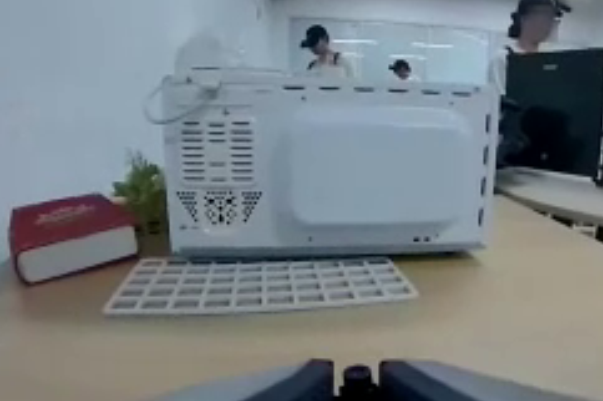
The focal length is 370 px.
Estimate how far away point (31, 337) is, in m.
0.298
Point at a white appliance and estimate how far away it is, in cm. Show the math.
Position in the image: (280, 163)
Endpoints: (165, 163), (492, 163)
Apparent span = 492 − 165 = 327 px
True span ≈ 45.2 cm
Depth = focal length × true span / apparent span = 370 × 45.2 / 327 = 51.1 cm
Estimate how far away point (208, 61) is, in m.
1.597
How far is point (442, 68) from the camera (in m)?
5.764
